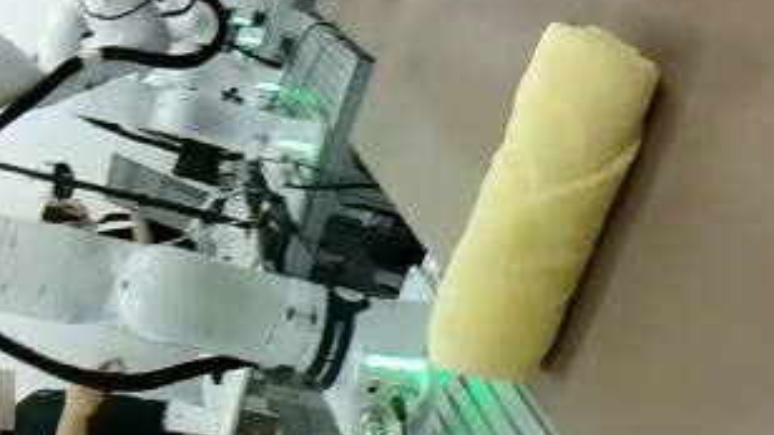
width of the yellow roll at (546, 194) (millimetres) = 76
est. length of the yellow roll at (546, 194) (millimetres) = 220
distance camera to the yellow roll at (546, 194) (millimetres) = 522
